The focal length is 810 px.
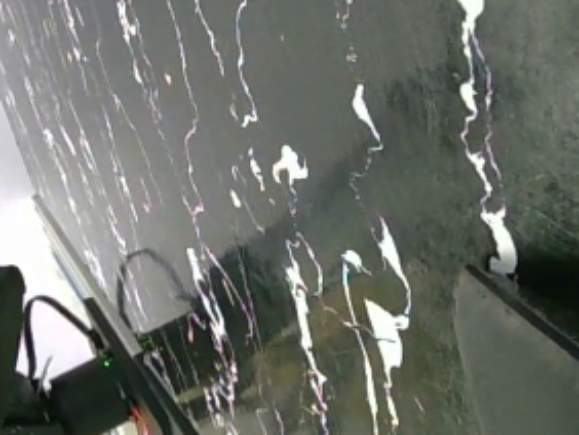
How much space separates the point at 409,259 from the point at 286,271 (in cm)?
7.7

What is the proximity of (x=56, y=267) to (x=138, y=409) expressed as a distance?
30.8cm

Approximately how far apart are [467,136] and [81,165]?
1.331 feet

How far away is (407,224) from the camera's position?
16.6cm

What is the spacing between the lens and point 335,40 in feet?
0.525

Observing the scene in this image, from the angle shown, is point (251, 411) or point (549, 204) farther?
point (251, 411)

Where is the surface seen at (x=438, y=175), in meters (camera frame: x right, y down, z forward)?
(0.027, -0.008, 0.149)

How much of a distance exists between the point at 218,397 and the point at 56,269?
1.862ft

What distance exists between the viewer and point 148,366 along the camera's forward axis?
1.981ft

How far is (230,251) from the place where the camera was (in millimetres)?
288

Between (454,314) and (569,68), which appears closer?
(569,68)

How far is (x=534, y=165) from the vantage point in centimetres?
12.4

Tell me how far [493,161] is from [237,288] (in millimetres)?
180

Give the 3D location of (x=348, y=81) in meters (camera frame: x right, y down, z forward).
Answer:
(0.012, -0.028, 0.163)

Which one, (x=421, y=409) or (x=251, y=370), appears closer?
(x=421, y=409)

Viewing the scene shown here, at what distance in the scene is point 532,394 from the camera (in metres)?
0.114

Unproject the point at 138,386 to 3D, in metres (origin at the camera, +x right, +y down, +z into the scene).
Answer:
(-0.121, 0.135, 0.646)

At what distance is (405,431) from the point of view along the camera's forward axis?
21.4 centimetres

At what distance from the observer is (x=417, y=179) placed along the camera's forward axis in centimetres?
15.5

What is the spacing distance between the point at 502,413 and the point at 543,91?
0.050 metres

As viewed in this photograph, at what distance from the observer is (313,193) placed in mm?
203

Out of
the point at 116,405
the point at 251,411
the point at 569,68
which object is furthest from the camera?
the point at 116,405

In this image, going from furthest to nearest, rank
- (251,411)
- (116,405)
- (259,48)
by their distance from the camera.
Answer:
(116,405) > (251,411) > (259,48)
